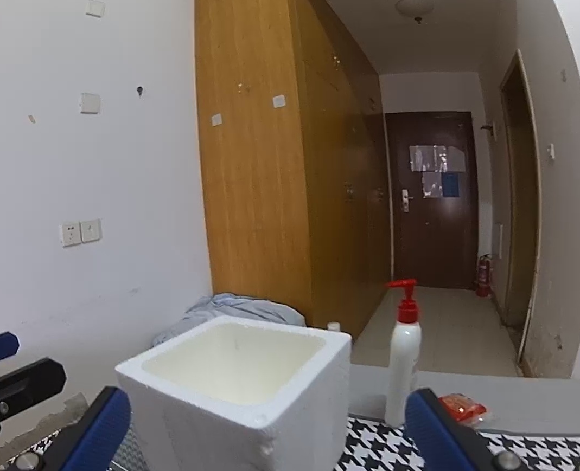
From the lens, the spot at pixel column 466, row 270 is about 11 feet away.
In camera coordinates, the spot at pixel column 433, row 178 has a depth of 12 feet.
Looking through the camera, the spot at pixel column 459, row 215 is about 11 feet away.
